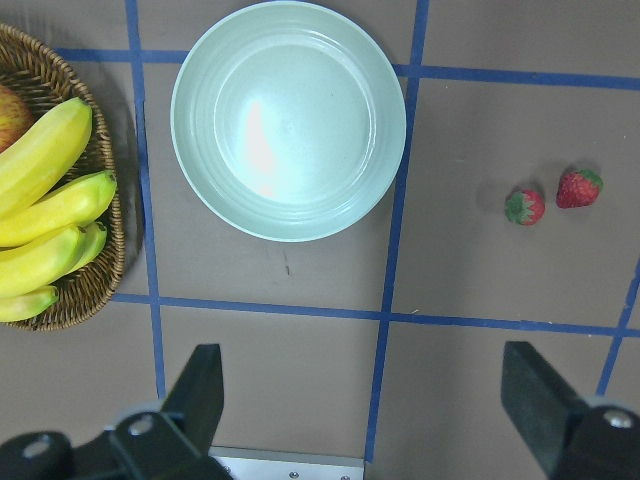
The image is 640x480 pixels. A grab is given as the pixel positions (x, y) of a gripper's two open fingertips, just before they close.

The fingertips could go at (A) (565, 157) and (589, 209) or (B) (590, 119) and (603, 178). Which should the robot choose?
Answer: A

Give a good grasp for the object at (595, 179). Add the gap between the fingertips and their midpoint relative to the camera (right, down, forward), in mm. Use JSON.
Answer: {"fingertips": [[565, 160], [582, 209]], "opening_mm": 50, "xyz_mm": [218, -47, 414]}

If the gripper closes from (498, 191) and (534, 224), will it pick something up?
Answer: Yes

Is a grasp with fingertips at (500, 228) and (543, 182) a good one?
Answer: Yes

